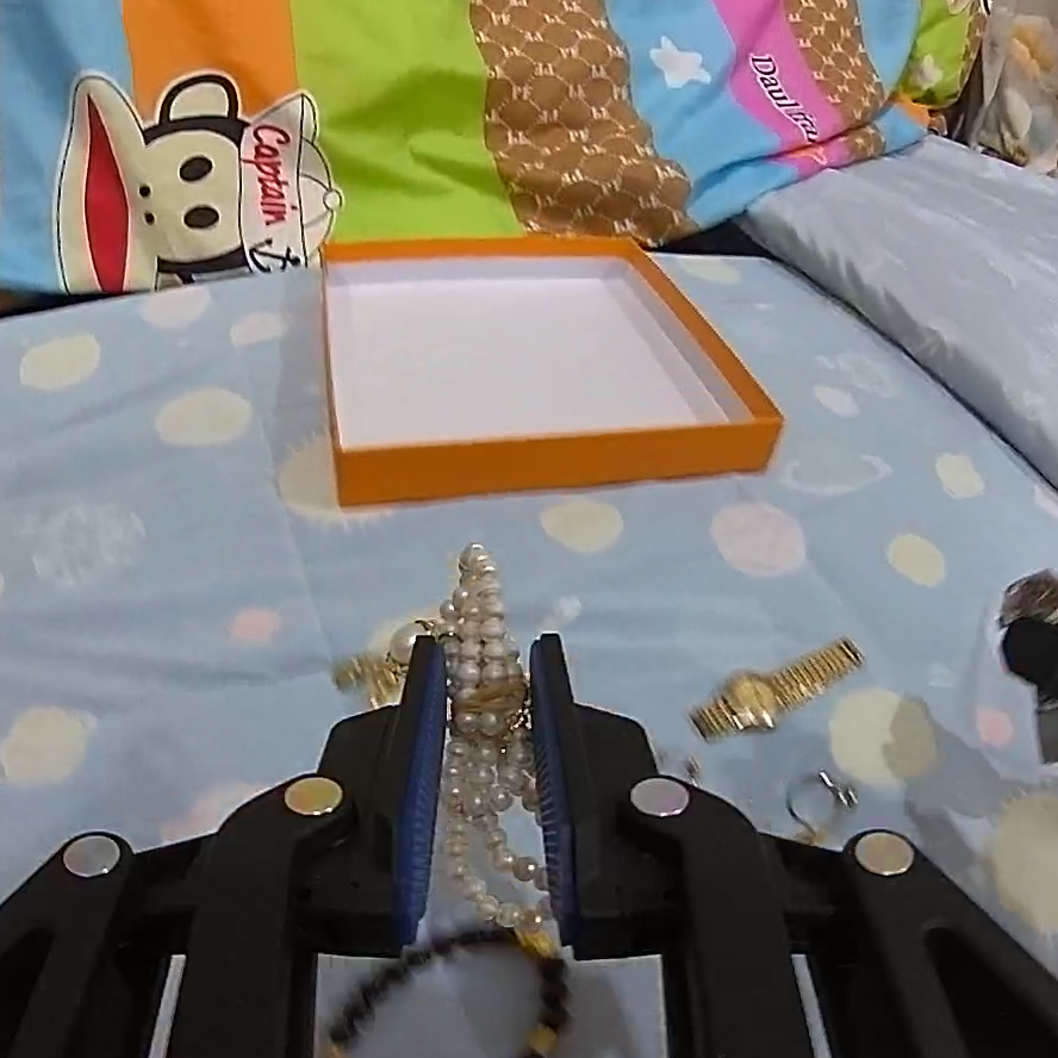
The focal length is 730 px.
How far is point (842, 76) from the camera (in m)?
0.669
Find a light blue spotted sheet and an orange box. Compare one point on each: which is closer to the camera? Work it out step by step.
Light blue spotted sheet: pixel (91, 586), depth ~ 25.9 cm
Orange box: pixel (541, 360), depth ~ 40.4 cm
Depths: 25.9 < 40.4
Closer: light blue spotted sheet
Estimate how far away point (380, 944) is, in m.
0.066
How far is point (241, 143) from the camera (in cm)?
48.6
